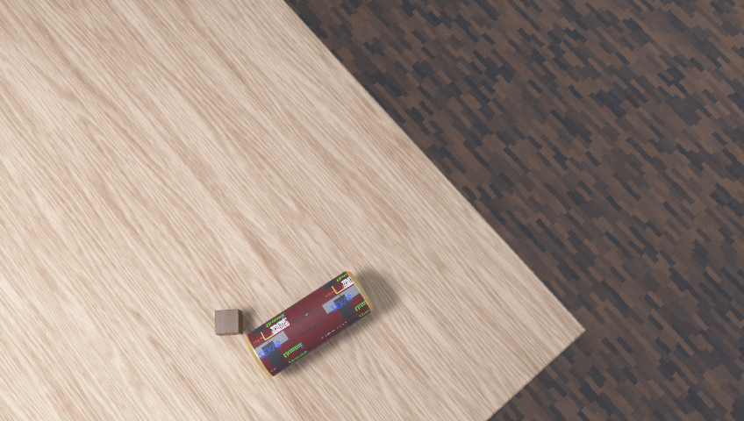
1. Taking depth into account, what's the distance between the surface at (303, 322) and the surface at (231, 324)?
85 millimetres.
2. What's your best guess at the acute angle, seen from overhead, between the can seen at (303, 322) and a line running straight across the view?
33°.
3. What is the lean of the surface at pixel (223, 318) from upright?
90°.
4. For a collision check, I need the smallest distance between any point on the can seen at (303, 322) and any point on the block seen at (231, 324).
10 millimetres.
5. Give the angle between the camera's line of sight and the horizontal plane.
76°.
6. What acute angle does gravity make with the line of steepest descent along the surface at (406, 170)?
90°.
